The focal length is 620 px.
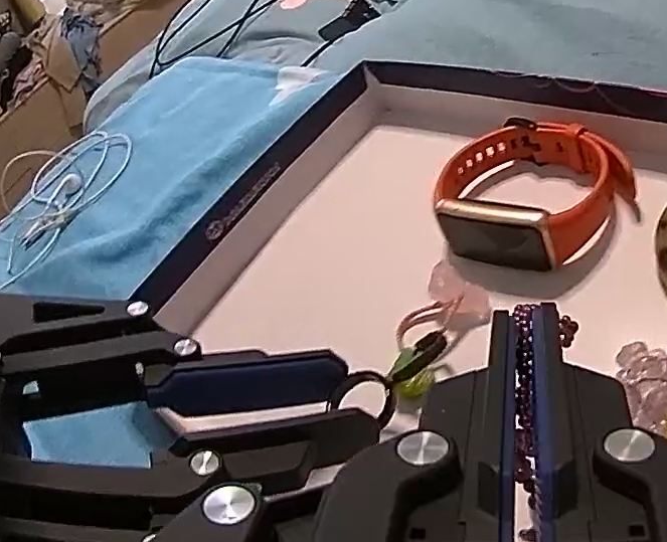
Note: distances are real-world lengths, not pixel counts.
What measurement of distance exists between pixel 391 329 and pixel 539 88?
0.111 meters

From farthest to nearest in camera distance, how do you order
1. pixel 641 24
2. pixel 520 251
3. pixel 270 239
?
1. pixel 641 24
2. pixel 270 239
3. pixel 520 251

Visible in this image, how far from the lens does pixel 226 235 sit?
0.275 meters

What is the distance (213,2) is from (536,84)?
2.667ft

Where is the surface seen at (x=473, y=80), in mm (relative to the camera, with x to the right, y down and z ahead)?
(59, -82, 253)

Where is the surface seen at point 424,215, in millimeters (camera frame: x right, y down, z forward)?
(37, -22, 249)

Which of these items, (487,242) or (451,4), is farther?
(451,4)

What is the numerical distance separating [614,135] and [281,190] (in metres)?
0.151

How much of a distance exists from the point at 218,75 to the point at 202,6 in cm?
56.4

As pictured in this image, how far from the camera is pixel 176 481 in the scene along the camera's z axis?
5.46 inches

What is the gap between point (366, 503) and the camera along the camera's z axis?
7.5 centimetres

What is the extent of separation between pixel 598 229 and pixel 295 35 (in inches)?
23.53

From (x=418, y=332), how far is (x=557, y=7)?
1.048 feet

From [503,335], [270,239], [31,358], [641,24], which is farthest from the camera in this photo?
[641,24]

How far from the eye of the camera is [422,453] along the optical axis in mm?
83

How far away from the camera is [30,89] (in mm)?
1858

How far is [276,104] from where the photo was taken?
1.203 feet

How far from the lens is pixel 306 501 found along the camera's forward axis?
8.4 centimetres

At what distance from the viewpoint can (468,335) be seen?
20.2cm

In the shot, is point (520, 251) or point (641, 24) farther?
point (641, 24)

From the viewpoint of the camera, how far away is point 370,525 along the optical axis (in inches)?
2.82

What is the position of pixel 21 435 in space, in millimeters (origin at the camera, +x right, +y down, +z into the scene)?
(-99, 52, 170)

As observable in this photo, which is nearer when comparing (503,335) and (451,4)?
(503,335)
